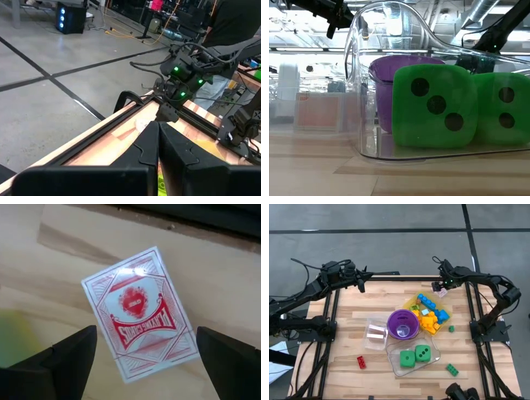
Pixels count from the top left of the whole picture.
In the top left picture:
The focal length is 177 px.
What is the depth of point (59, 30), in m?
3.350
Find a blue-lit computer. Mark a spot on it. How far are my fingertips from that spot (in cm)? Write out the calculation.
Where the fingertips would meet: at (159, 130), depth ≈ 11.0 cm
Blue-lit computer: at (71, 16), depth ≈ 325.7 cm
Ahead = object depth - fingertip depth = 325.7 - 11.0 = 314.7 cm
Right of the fingertips ≈ -134.2 cm
Down from the fingertips ≈ -157.7 cm
Total distance = sqrt(ahead^2 + right^2 + down^2) = sqrt(314.7^2 + (-134.2)^2 + (-157.7)^2) = 376.7 cm
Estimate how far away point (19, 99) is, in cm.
165.0
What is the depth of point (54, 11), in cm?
369.6
